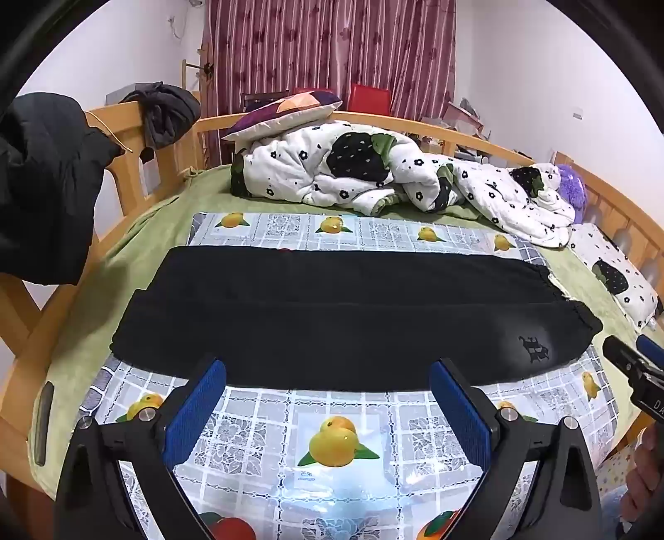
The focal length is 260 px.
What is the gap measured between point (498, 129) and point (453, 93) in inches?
27.00

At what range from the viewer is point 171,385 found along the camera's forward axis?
0.28 m

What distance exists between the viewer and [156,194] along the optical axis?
0.69 metres

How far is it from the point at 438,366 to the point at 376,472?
0.20 meters

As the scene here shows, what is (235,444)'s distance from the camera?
0.771ft

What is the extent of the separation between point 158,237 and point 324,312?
0.49 m

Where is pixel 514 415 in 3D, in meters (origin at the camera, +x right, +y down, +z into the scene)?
(0.062, 0.042, 0.061)

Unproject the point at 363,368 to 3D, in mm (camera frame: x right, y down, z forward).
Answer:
(46, 103, 319)

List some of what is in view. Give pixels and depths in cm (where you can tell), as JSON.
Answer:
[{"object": "green blanket", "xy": [137, 241], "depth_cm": 52.5}, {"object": "dark jacket", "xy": [41, 187]}, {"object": "wooden bed rail", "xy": [137, 121]}, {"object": "fruit-print plastic cloth", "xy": [340, 456], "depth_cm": 23.3}, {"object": "black pants", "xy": [332, 316], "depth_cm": 36.9}]

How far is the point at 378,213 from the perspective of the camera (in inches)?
26.60

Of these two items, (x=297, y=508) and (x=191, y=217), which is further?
(x=191, y=217)

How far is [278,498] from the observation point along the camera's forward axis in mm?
191

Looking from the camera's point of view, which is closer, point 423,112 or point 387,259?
point 387,259

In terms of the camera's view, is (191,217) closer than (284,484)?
No

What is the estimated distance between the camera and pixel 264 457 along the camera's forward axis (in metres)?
0.23

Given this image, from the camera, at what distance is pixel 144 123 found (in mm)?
500

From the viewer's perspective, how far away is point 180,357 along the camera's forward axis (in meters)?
0.30

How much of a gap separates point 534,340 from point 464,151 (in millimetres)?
2153
